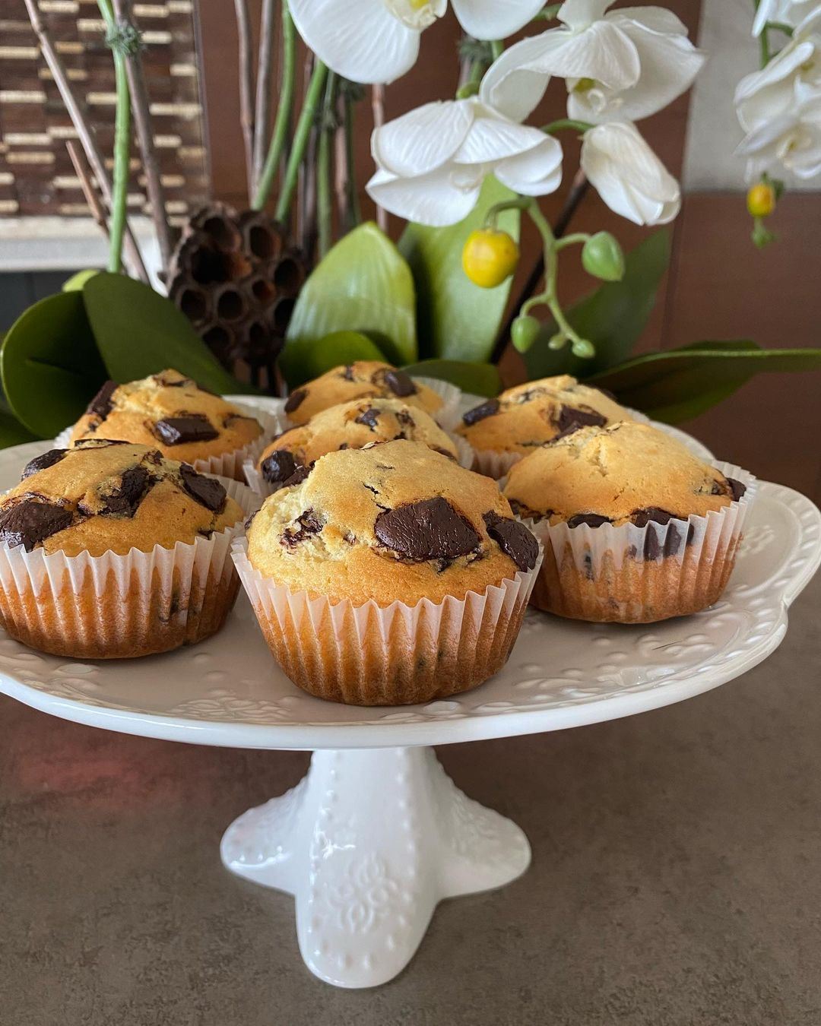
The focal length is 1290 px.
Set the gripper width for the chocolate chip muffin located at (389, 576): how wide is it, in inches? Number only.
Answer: 2.9
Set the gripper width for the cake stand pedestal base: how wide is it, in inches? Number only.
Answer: 3.3
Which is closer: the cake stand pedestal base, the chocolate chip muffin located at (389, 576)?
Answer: chocolate chip muffin
